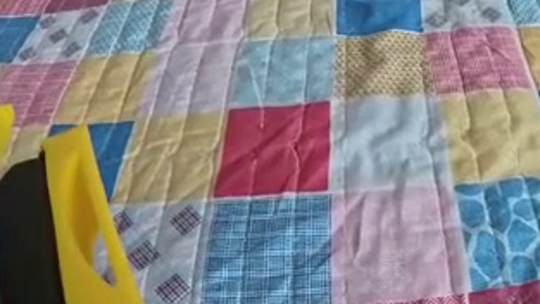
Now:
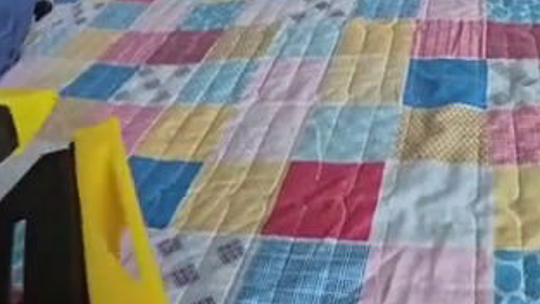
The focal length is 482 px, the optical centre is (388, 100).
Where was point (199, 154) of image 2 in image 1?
[126, 112]
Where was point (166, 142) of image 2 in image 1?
[87, 102]
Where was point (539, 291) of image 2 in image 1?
[503, 223]
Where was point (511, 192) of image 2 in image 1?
[462, 123]
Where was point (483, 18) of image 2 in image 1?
out of view
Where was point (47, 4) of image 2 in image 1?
out of view
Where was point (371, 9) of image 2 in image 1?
out of view
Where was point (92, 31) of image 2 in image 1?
out of view
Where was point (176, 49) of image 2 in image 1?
out of view
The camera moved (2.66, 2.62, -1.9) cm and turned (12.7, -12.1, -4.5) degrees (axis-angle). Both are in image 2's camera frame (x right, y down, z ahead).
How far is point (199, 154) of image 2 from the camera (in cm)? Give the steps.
Match in image 1: (126, 112)
Lens distortion: too large to triangulate
Estimated depth ≈ 33.9 cm
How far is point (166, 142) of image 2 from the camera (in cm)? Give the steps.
Match in image 1: (87, 102)
Lens distortion: too large to triangulate
Estimated depth ≈ 35.3 cm
